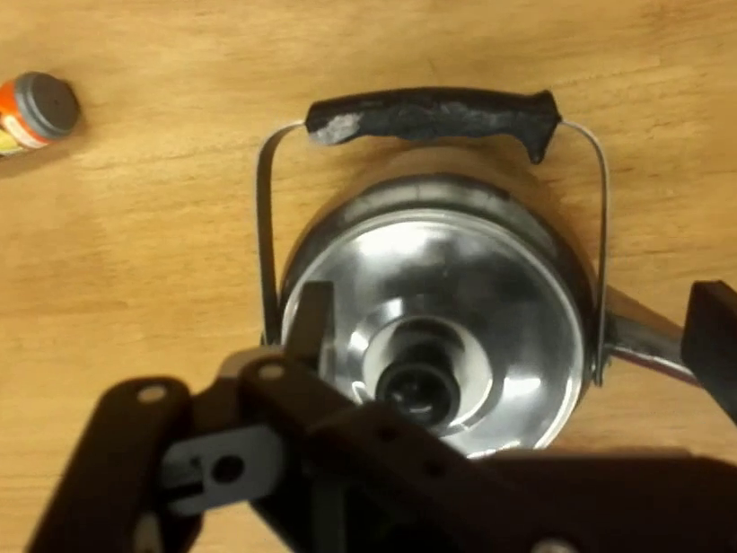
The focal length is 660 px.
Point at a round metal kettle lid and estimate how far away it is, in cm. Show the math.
Pixel: (456, 343)
Endpoints: (313, 258), (581, 386)
Size in pixels = sqrt((581 - 313)**2 + (386 - 258)**2) = 297 px
Actual size ~ 9.0 cm
Distance = focal length * actual size / size in pixels = 660 * 9.0 / 297 = 20.0 cm
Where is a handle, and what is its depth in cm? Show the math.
Pixel: (413, 114)
Endpoints: (305, 118), (555, 127)
Size in pixels = sqrt((555 - 305)**2 + (127 - 118)**2) = 250 px
Actual size ~ 7.4 cm
Distance = focal length * actual size / size in pixels = 660 * 7.4 / 250 = 19.5 cm
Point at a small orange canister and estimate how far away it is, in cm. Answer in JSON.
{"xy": [21, 116], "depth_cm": 25.4}
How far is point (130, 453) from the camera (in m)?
0.092
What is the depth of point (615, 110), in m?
0.249
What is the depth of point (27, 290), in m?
0.311
